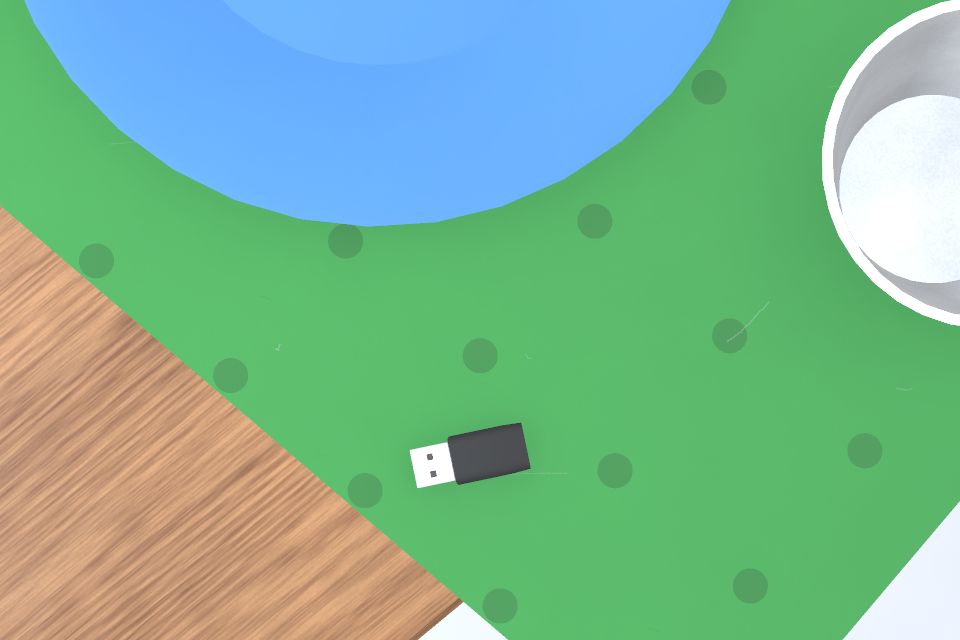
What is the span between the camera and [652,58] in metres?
0.825

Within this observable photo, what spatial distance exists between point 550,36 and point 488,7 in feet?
0.071

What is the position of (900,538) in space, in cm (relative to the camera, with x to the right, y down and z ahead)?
(12.9, 6.7, 83.4)

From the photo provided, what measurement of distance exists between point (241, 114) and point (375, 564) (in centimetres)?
14.4

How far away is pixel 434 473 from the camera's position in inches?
32.63

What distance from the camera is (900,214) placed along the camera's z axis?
83.3 cm

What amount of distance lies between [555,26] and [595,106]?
0.029m

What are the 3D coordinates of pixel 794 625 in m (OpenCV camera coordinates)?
(0.096, 0.094, 0.833)

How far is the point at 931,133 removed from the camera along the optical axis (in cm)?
83.4

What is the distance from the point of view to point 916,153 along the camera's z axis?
0.834m

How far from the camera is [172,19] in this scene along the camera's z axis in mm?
830

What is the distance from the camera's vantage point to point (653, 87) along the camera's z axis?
0.824 metres

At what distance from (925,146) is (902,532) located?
0.119 m

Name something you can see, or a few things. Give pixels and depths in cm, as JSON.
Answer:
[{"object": "USB stick", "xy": [472, 456], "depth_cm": 82.8}]

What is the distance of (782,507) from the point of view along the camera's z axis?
0.834 m
